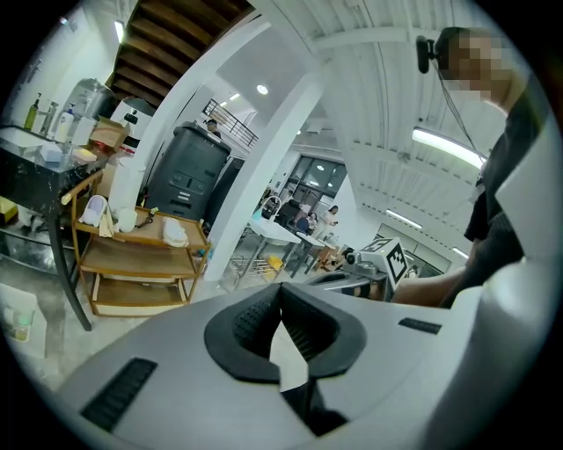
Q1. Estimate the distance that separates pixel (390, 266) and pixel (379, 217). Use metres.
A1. 5.95

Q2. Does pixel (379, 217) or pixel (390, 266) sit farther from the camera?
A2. pixel (379, 217)

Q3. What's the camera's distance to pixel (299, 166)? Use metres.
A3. 6.36

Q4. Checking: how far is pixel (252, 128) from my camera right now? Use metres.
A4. 5.23

